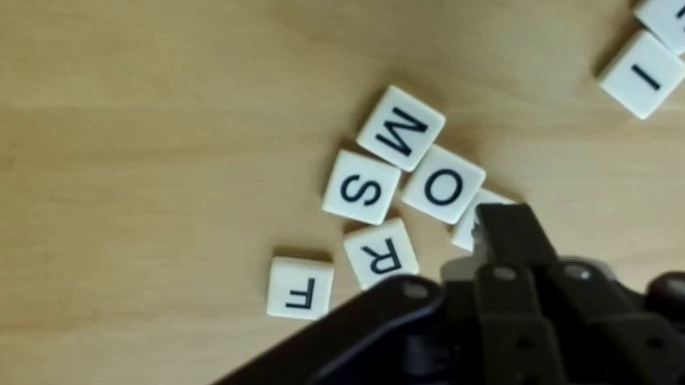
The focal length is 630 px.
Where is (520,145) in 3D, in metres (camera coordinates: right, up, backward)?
(0.051, 0.013, -0.177)

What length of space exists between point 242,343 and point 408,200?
0.234 ft

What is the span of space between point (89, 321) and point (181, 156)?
6.2 centimetres

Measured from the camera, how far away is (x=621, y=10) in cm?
16.1

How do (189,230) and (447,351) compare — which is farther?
(189,230)

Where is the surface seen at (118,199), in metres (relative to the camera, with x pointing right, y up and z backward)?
(-0.062, -0.002, -0.183)

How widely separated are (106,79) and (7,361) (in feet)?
0.321

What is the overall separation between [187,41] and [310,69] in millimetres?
32

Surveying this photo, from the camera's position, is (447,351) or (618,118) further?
(618,118)

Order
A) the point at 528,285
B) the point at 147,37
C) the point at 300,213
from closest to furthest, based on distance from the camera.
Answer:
the point at 528,285 → the point at 147,37 → the point at 300,213

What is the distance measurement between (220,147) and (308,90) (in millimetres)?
29

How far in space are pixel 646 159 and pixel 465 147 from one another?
0.054m

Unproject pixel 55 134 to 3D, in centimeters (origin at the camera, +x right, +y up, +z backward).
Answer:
(-7.6, 1.6, -17.5)

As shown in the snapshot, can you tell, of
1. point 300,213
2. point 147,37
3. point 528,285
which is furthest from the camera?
point 300,213

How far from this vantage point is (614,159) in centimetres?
17.8

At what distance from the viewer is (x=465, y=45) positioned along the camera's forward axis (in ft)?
0.540

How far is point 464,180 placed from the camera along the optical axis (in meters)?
0.176

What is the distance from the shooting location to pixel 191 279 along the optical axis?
19.4 cm

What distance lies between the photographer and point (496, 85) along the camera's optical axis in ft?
0.555

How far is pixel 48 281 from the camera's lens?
19.4 centimetres

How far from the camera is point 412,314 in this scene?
0.113 meters

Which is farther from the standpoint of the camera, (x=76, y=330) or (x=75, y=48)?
(x=76, y=330)

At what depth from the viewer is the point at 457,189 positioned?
0.581ft
